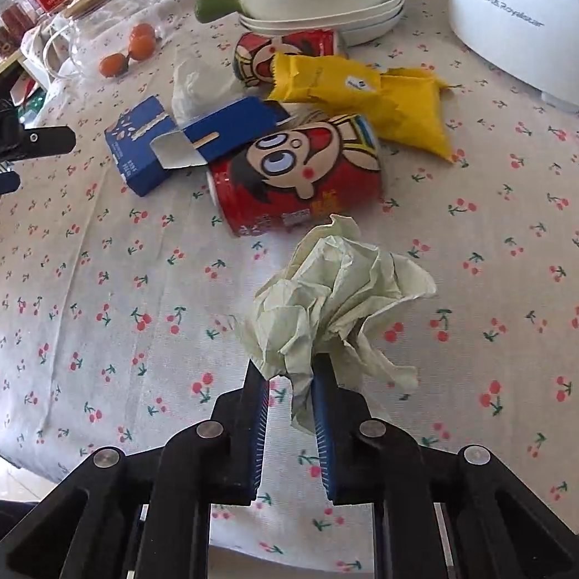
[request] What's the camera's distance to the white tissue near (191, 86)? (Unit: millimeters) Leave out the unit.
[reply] 219
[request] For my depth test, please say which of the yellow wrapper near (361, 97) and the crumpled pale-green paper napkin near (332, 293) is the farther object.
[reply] yellow wrapper
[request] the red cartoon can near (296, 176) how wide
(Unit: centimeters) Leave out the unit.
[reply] 5.0
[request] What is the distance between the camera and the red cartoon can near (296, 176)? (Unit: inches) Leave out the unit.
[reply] 6.2
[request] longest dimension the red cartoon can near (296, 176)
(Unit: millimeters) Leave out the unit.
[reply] 82
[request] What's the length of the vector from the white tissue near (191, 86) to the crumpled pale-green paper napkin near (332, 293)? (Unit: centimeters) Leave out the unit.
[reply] 20.2
